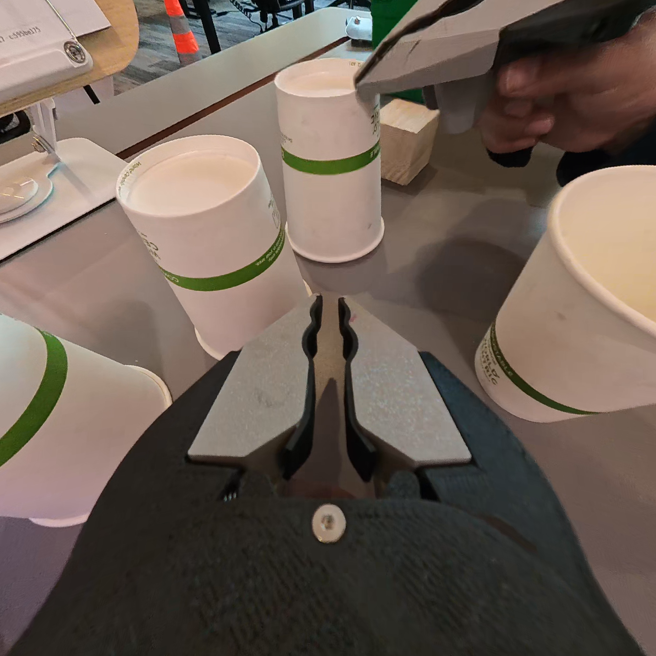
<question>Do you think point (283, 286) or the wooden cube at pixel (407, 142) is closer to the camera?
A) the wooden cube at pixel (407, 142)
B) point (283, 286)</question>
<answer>B)</answer>
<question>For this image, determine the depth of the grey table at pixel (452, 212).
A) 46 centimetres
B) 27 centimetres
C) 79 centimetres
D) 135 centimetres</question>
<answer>B)</answer>
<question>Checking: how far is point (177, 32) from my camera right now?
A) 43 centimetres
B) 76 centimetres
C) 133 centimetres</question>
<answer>C)</answer>
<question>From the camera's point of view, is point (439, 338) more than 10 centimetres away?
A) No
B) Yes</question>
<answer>B)</answer>
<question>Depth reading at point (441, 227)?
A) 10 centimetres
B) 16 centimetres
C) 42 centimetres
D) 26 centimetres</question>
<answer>D)</answer>
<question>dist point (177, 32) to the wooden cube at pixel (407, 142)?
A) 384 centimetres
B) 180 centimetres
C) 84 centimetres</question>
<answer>B)</answer>
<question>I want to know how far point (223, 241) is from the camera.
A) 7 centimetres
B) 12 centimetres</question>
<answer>B)</answer>
